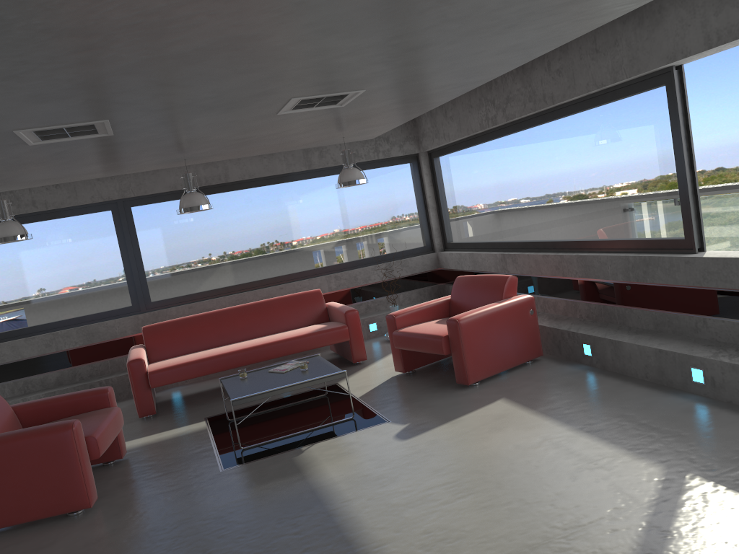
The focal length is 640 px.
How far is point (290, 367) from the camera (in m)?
6.140
